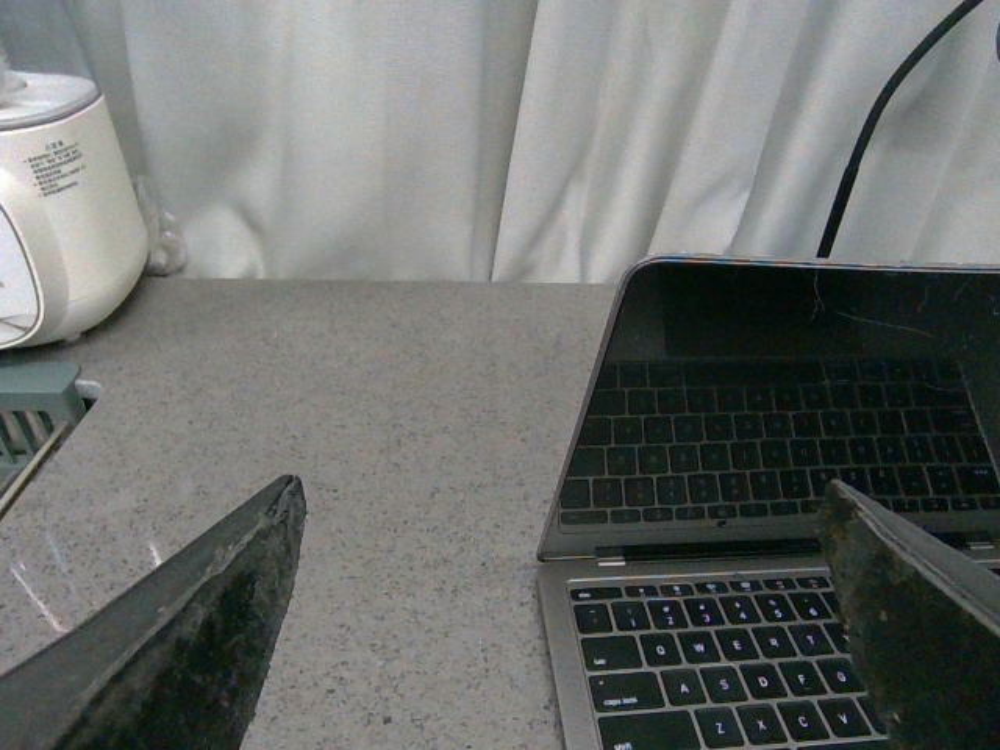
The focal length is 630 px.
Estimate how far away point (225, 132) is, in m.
0.581
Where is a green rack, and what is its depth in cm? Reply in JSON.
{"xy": [32, 413], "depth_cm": 45.8}
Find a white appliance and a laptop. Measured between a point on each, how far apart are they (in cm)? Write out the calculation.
White appliance: at (55, 205), depth ≈ 43.9 cm
Laptop: at (750, 517), depth ≈ 32.5 cm
Difference in the image plane ≈ 49.0 cm
Depth difference = 43.9 - 32.5 = 11.4 cm
Total distance = sqrt(difference in the image plane^2 + depth difference^2) = sqrt(49.0^2 + 11.4^2) = 50.3 cm
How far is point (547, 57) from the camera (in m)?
0.525
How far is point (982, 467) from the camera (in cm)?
30.9
